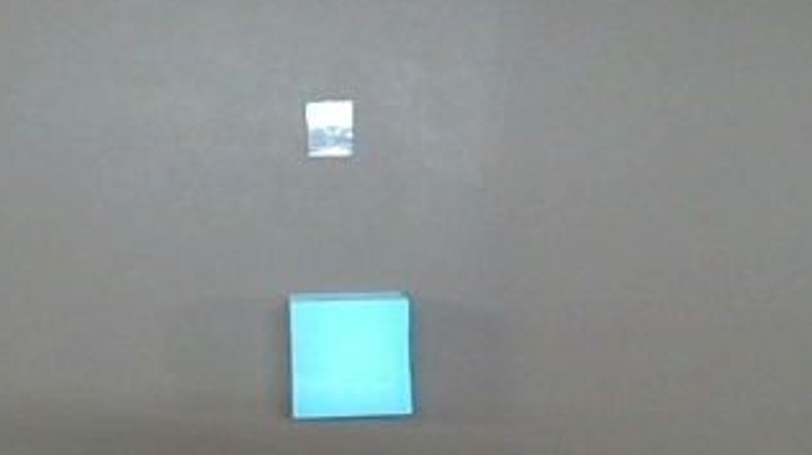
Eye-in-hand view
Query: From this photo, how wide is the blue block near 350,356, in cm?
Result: Around 6.4 centimeters across.
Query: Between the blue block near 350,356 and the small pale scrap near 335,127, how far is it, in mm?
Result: approx 135 millimeters
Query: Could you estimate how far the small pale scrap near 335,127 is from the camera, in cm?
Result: It's 56.2 centimeters away.
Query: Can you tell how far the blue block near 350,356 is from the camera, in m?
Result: 0.518 meters or so.
